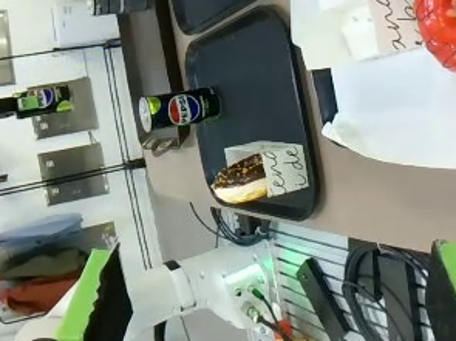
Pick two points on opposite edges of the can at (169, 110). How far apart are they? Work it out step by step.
Physical size ≈ 12.3 cm
Edge pixels: (139, 115), (220, 102)
Size in pixels = √((220 − 139)² + (115 − 102)²) = 82 px
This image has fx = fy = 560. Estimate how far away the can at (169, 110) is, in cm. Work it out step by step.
Distance = focal length × physical size ÷ size in pixels = 560 × 12.3 ÷ 82 = 84.0 cm
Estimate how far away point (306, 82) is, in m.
0.626
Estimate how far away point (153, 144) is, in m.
1.134
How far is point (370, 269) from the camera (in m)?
0.799
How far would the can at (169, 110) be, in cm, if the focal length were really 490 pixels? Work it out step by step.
Distance = focal length × physical size ÷ size in pixels = 490 × 12.3 ÷ 82 = 73.5 cm
